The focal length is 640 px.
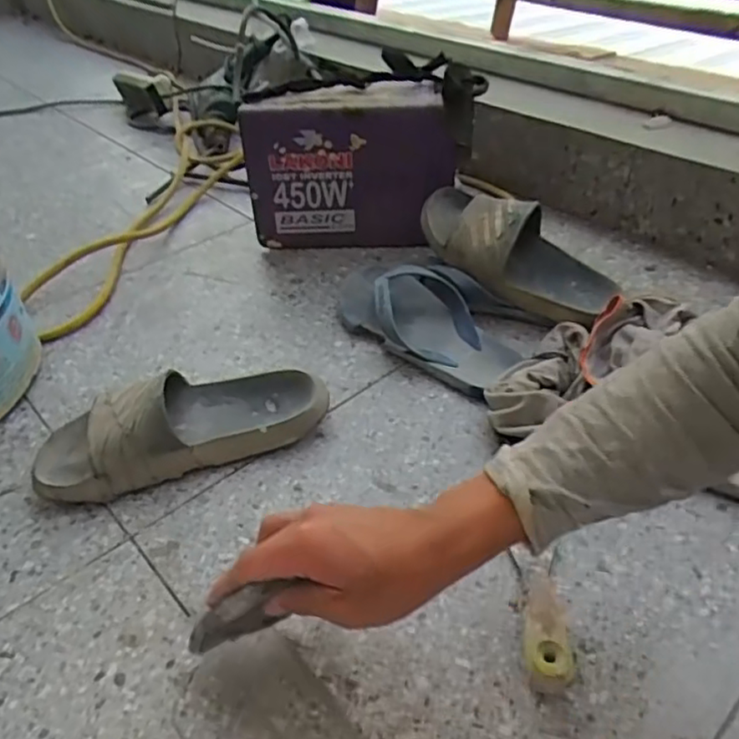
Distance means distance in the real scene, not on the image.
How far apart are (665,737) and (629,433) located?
0.672ft

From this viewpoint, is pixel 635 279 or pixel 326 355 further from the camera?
pixel 635 279

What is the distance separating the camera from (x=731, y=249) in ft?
2.616

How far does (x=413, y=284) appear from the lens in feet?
2.533

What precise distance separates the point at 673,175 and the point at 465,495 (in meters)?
0.627

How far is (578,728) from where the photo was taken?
41.2 centimetres

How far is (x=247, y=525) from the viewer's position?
1.779ft

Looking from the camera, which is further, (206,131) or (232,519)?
(206,131)

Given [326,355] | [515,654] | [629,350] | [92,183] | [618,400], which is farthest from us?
[92,183]

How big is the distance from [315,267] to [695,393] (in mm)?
589

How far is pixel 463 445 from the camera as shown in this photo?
60.3cm

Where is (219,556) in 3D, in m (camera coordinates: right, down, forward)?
(-0.122, 0.152, 0.522)

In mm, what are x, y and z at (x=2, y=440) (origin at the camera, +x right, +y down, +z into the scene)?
(-362, 71, 633)

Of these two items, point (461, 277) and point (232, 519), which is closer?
point (232, 519)

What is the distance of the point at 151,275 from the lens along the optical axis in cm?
85.4

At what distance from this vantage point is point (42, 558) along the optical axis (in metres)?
0.525

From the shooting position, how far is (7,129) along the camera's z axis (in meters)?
1.336

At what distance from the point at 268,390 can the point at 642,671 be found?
0.396m

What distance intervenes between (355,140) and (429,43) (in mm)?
468

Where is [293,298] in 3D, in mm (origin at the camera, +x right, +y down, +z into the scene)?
(-96, -91, 815)

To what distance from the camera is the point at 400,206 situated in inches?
34.95

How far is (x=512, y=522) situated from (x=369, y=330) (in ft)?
1.297

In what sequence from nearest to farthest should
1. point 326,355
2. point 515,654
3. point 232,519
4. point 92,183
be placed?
point 515,654, point 232,519, point 326,355, point 92,183
